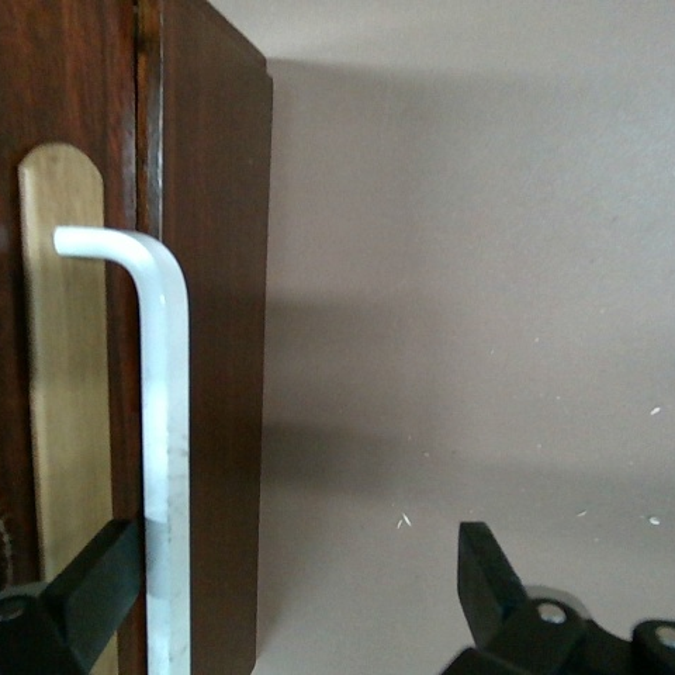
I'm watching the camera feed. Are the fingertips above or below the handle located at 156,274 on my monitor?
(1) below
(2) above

1

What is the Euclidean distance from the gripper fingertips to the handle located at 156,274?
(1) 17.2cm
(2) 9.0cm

2

